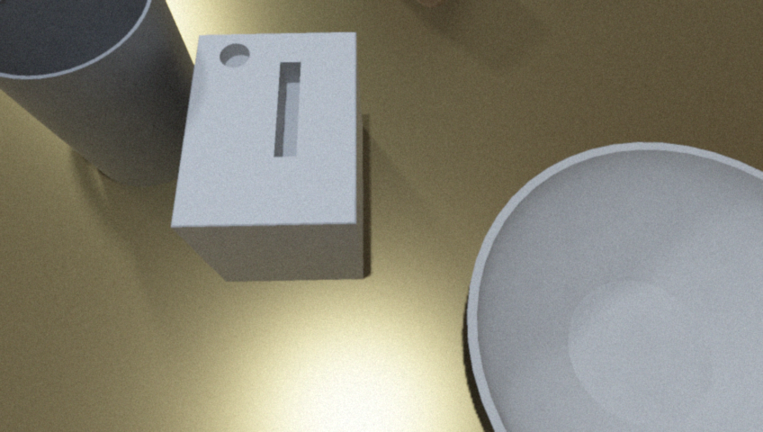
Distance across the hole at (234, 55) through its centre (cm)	1.3
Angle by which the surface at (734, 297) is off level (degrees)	31
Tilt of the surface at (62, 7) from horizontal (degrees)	88
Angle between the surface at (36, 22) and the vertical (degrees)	2
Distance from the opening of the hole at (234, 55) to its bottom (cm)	0.8
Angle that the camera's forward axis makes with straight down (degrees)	23
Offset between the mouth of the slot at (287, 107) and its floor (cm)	1.4
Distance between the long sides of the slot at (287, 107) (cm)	0.9
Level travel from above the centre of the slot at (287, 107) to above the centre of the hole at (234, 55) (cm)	3.6
